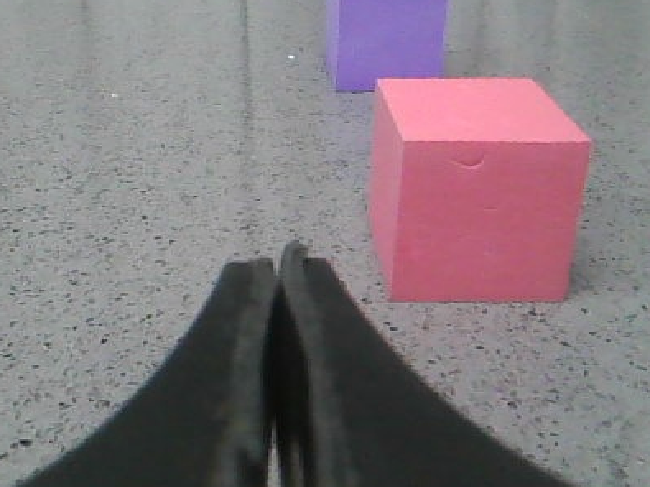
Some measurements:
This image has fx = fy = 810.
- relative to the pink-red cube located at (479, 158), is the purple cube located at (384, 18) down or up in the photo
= up
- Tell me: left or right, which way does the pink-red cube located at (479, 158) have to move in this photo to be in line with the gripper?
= left
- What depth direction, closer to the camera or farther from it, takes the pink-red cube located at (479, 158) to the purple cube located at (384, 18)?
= farther
